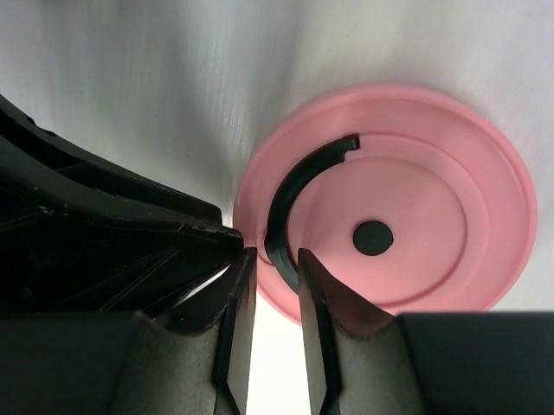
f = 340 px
Ignoring left-right and up-down, how far ahead of the fingers along the gripper's axis is the pink lid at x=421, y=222? Give it in mm. Answer in a sentence. Answer: The along-axis distance from the fingertips to the pink lid works out to 5mm.
left or right of the gripper, the pink lid? Answer in a sentence. Answer: Measured against the claw, the pink lid lies right.
